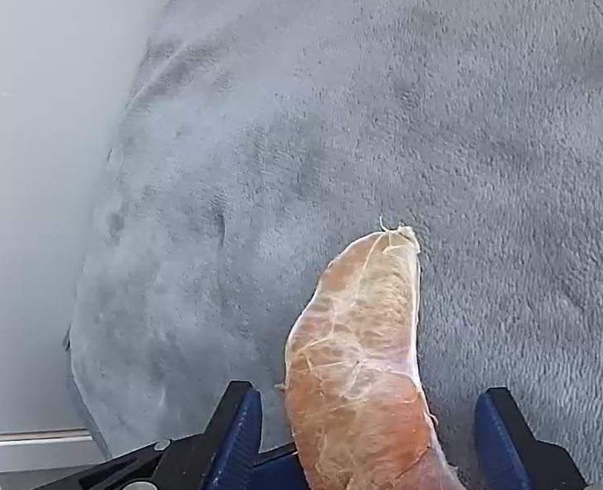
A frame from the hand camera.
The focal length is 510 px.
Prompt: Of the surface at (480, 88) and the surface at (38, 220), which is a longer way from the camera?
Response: surface at (38, 220)

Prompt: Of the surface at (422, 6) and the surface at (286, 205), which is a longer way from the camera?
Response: surface at (286, 205)

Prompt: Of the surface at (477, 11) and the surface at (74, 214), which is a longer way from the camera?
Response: surface at (74, 214)

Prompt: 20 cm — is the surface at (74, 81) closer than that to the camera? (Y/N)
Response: N.

